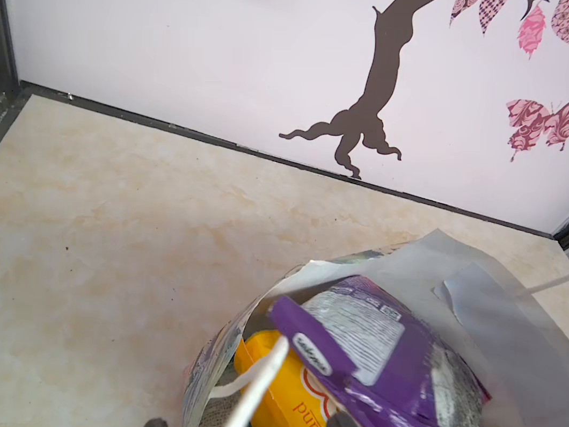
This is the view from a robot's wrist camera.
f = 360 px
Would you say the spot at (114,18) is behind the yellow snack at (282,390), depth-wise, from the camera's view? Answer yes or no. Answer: yes
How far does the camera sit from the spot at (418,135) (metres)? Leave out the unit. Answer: 0.725
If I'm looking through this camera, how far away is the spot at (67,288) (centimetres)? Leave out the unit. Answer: 37.7
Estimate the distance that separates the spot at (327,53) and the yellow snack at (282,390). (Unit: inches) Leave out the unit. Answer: 20.6
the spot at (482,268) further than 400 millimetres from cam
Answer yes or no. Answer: no
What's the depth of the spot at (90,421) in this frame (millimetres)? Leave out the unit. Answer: 313
